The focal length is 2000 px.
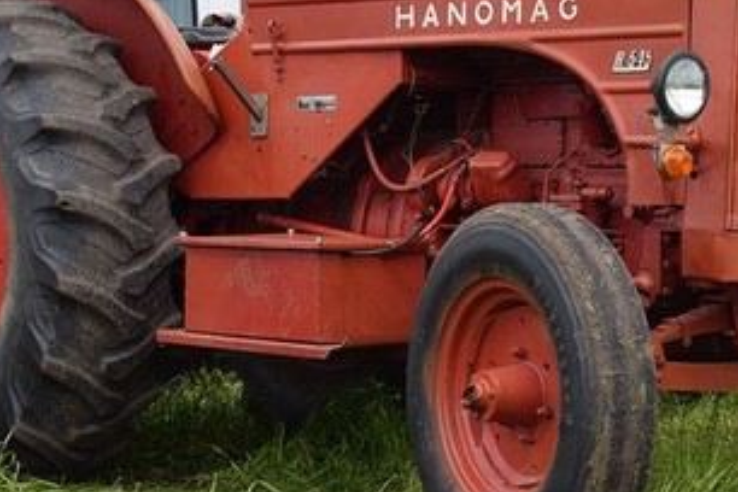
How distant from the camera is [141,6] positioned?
5.87 metres

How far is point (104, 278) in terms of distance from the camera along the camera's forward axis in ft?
18.0

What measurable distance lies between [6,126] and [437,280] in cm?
144

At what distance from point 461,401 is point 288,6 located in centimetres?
148

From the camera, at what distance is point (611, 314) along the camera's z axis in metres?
4.53

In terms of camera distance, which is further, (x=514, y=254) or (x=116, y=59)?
(x=116, y=59)

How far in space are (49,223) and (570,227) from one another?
1.56 m

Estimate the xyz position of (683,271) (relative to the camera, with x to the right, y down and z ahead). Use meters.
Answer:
(0.77, 0.06, 4.90)

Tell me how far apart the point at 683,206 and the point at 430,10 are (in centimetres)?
100

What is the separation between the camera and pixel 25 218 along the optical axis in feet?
18.2

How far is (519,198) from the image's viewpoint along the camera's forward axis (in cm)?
543

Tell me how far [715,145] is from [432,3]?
1015mm

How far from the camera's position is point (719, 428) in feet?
20.4

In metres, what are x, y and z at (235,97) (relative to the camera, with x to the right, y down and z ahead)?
(-0.40, -0.44, 5.91)

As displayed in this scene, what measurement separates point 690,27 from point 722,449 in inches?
58.1

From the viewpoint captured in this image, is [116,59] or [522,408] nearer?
[522,408]

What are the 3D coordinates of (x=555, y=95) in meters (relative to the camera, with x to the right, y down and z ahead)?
(0.51, -0.41, 5.43)

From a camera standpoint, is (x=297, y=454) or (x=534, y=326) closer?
(x=534, y=326)

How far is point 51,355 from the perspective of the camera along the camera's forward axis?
17.9 ft

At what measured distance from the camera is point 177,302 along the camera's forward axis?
568 centimetres

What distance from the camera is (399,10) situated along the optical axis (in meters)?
5.54
